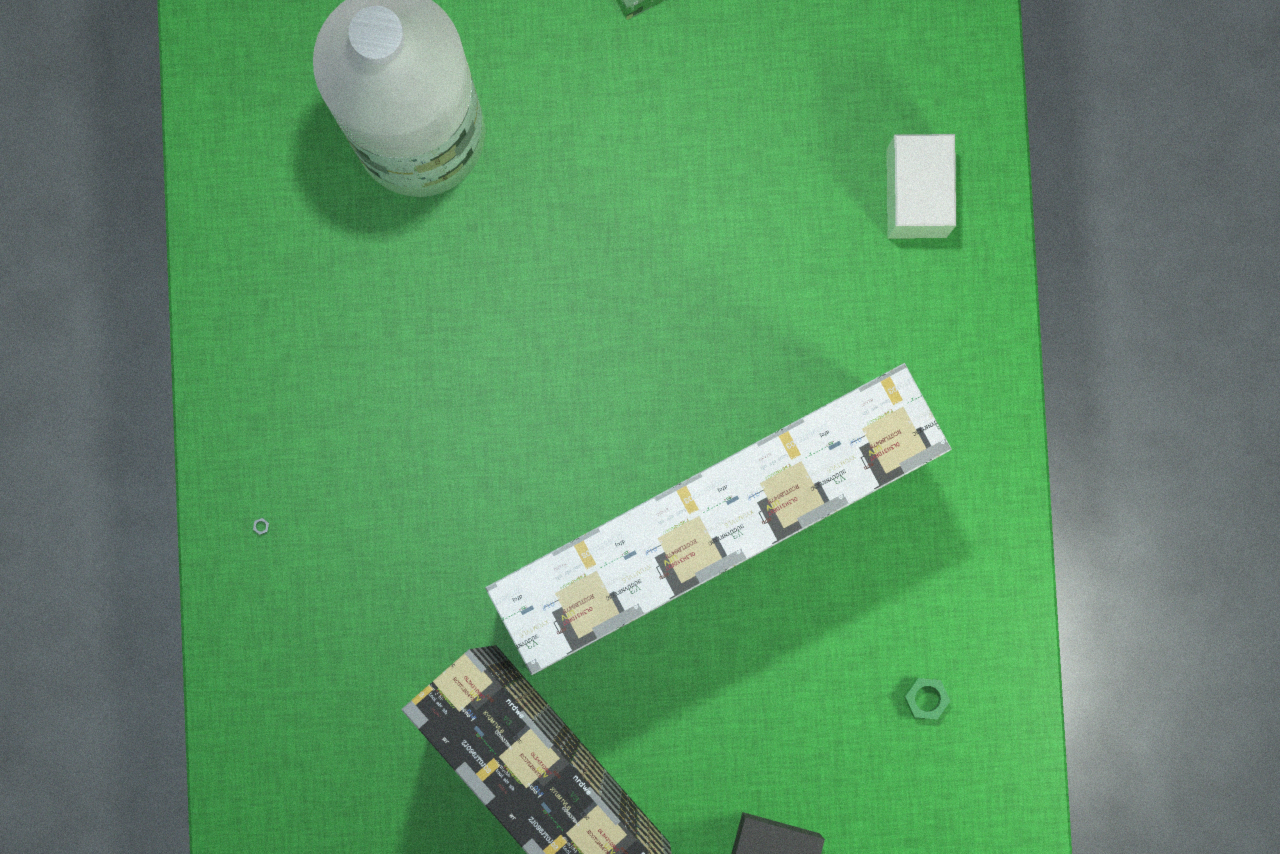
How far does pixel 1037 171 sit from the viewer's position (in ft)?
8.881

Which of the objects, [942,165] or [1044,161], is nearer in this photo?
[942,165]

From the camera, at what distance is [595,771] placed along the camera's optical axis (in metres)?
1.690

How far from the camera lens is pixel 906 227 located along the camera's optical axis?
1.789 meters

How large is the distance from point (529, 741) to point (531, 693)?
0.704 ft

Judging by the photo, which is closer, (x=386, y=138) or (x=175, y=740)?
(x=386, y=138)

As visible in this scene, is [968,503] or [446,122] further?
[968,503]

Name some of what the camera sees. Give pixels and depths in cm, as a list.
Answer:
- block (921, 186): 178.3 cm
- nut (940, 704): 180.5 cm

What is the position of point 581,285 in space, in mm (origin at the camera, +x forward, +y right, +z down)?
(1838, -39, -94)

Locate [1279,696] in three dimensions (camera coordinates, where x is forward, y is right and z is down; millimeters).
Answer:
(2671, 618, 260)

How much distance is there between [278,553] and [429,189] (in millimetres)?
260

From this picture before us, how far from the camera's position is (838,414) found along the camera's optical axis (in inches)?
64.26

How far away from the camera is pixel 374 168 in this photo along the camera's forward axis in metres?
1.763

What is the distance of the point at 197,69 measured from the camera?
184.8cm

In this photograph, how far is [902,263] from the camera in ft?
6.035

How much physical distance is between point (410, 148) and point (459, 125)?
1.70 inches

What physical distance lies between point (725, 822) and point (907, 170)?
17.39 inches

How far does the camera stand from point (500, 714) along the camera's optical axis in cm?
152.6
